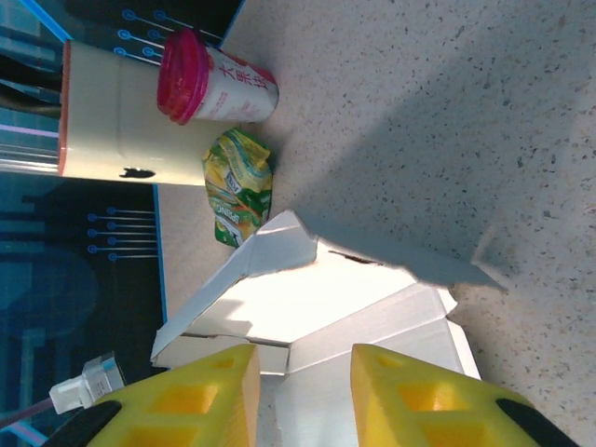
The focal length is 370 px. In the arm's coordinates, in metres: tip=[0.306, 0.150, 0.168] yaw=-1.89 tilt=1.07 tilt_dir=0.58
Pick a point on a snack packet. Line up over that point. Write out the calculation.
Snack packet: at (238, 179)
Spot straight below the gripper: (560, 314)
Gap right in the image: about -0.263 m
Gap up in the image: about 0.120 m
Image right, in the arm's axes = (cos(yaw), sin(yaw)) = (cos(-1.89), sin(-1.89)) = (-0.314, -0.949)
Image up, in the arm's axes = (-sin(yaw), cos(yaw)) = (0.949, -0.314)
Move = gap right * image right + gap up * image up = -0.263 * (-0.314, -0.949) + 0.120 * (0.949, -0.314) = (0.196, 0.212) m
Target = tip + move = (0.306, 0.150) + (0.196, 0.212) = (0.502, 0.362) m
Length of the move = sqrt(0.196^2 + 0.212^2) = 0.289 m
Already lined up (within 0.02 m)? 0.289 >= 0.02, so no
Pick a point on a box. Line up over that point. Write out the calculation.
Box: at (311, 288)
Spot straight below the gripper: (560, 314)
Gap right in the image: about -0.142 m
Gap up in the image: about 0.011 m
Image right, in the arm's axes = (cos(yaw), sin(yaw)) = (cos(-1.89), sin(-1.89)) = (-0.314, -0.949)
Image up, in the arm's axes = (-sin(yaw), cos(yaw)) = (0.949, -0.314)
Move = gap right * image right + gap up * image up = -0.142 * (-0.314, -0.949) + 0.011 * (0.949, -0.314) = (0.055, 0.131) m
Target = tip + move = (0.306, 0.150) + (0.055, 0.131) = (0.361, 0.281) m
Length of the move = sqrt(0.055^2 + 0.131^2) = 0.142 m
Already lined up (within 0.02 m)? 0.142 >= 0.02, so no
